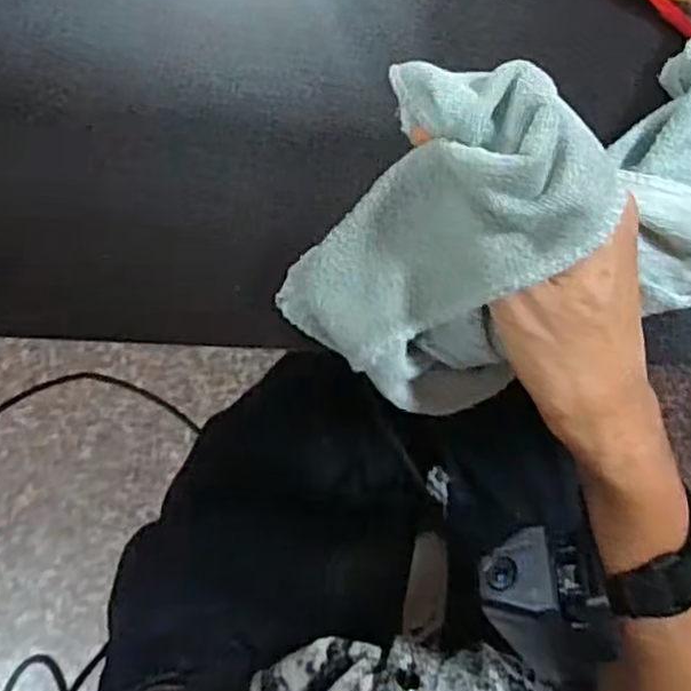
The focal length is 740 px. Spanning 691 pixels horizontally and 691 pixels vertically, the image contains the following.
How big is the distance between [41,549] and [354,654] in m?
0.837

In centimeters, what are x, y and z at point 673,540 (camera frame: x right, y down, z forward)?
(12.9, 7.3, 29.1)

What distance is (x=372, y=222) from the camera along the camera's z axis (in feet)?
0.940

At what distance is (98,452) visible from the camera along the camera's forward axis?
44.10 inches

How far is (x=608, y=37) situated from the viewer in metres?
0.316

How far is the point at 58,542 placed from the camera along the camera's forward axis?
1.121m

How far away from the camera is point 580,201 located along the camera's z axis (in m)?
0.236

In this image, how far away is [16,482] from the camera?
44.83 inches

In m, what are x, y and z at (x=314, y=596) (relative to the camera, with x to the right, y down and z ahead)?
(-0.007, 0.121, 0.449)

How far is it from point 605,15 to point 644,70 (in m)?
0.034

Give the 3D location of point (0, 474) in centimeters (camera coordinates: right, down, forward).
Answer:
(-41.0, 13.1, 114.3)

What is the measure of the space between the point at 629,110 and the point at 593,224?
112 mm

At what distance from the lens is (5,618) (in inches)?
44.19

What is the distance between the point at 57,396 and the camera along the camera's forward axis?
3.726 feet

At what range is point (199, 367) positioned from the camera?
1098 millimetres
